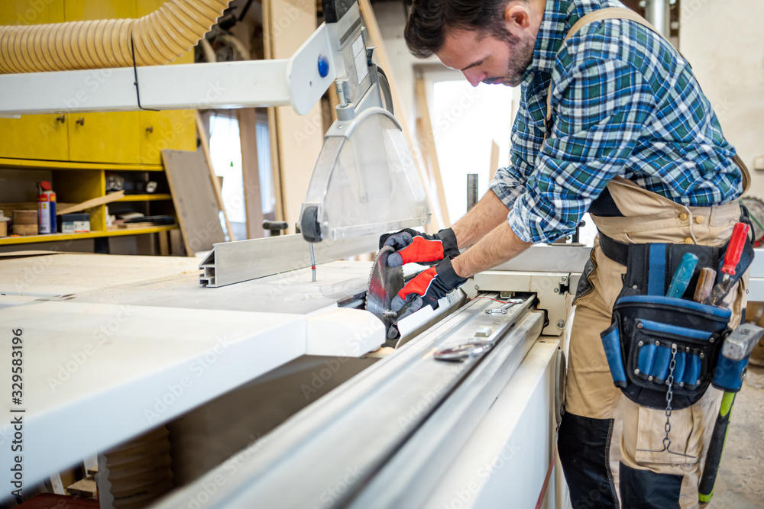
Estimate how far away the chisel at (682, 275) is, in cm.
109.5
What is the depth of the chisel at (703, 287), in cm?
107.9
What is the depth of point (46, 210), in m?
3.18
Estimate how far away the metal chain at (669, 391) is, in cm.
111.6
